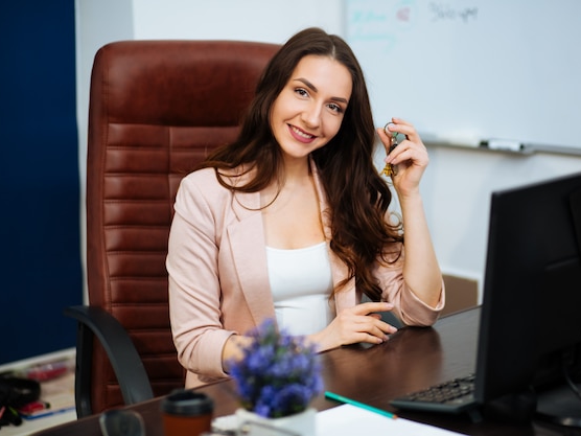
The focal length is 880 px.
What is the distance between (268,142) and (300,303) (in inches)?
14.1

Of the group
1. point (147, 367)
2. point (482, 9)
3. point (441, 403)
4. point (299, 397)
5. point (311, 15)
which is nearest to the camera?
point (299, 397)

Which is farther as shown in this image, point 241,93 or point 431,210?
point 431,210

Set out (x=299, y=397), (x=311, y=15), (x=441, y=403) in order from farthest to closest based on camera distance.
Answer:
(x=311, y=15), (x=441, y=403), (x=299, y=397)

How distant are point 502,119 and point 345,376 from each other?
5.50 ft

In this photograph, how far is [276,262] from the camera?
1.83 metres

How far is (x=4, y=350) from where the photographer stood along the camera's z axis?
327 centimetres

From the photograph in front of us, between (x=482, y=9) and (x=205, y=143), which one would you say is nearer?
(x=205, y=143)

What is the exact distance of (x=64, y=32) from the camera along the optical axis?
3.25m

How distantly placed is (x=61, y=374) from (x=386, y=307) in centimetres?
195

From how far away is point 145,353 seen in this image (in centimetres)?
203

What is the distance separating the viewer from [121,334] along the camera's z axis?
70.1 inches

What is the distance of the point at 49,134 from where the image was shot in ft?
10.8

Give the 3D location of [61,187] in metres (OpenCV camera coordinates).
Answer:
(-0.87, -0.12, 3.34)

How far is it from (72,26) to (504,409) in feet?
8.21

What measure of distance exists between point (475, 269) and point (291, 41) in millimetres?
1459

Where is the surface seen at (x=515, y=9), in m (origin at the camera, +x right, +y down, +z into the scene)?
(0.72, -0.67, 2.80)

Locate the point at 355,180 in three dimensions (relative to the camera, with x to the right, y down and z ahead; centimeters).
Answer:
(15, -8, 197)

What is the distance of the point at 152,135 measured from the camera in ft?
6.65

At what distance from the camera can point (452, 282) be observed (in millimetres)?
3148

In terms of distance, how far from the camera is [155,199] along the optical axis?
204 cm

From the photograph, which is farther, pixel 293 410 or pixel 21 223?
pixel 21 223

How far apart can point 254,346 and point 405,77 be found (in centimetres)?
236
